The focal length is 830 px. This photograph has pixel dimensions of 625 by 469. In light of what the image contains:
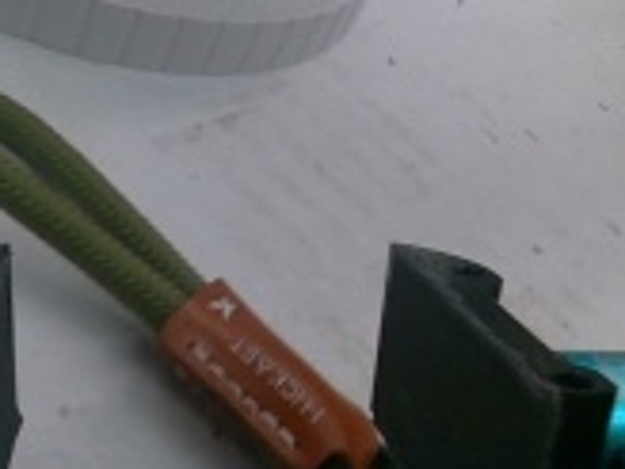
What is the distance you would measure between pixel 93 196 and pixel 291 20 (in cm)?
8.2

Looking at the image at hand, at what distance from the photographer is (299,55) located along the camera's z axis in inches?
8.50

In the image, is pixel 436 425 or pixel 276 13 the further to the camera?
pixel 276 13

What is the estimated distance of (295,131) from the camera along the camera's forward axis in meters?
0.20

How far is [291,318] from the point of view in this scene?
0.530ft

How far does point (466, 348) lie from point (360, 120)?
0.13 meters

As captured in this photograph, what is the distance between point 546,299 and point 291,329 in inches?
2.76

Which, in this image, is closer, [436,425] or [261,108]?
[436,425]

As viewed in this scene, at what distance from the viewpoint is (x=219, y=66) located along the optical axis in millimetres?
198

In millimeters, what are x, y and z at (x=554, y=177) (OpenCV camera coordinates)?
(61, -14, 238)

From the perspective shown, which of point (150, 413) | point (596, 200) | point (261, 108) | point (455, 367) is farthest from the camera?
point (596, 200)

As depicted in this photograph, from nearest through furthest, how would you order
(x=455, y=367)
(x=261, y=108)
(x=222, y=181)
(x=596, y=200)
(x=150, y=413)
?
(x=455, y=367) < (x=150, y=413) < (x=222, y=181) < (x=261, y=108) < (x=596, y=200)

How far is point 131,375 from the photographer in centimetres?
13.6

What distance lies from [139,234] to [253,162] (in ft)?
0.16

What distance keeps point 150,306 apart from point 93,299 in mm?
15

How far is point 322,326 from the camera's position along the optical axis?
164 mm

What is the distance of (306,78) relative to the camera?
21.6cm

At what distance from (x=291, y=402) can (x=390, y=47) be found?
0.14 metres

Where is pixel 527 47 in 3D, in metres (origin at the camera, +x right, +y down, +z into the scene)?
(0.063, -0.057, 0.280)

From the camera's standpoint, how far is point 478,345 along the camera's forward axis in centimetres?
8.9

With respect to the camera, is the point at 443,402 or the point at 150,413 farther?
the point at 150,413

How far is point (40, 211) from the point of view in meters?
0.12

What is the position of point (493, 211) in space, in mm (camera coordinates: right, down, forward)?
(42, -5, 215)
